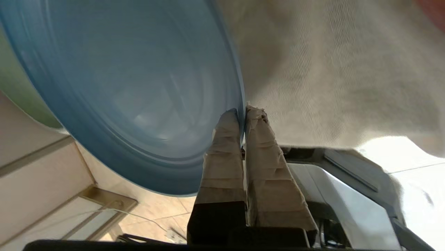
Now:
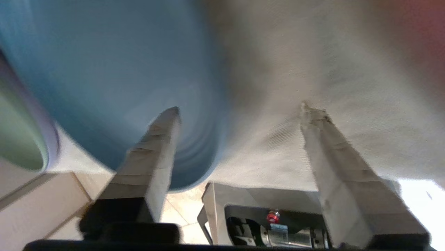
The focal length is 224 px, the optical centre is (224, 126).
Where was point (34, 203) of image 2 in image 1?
[43, 178]
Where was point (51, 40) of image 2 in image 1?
out of view
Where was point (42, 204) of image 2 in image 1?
[50, 180]
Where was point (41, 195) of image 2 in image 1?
[50, 171]
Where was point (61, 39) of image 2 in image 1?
out of view
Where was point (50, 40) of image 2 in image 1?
out of view
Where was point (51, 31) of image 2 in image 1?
out of view
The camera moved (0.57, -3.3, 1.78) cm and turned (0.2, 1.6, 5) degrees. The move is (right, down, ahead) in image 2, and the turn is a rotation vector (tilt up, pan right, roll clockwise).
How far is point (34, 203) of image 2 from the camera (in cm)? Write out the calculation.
Match in image 1: (43, 178)
Lens distortion: small
Corrected for the turn = (43, 178) rotated by (-0.2, -1.6, -5) degrees = (38, 196)
Disparity in y = 196 − 203 = -7 px, too small to triangulate
Depth ≈ 136.0 cm
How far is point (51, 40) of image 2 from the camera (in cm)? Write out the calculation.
Match in image 1: out of view, so can't triangulate
Depth ≈ 16.3 cm
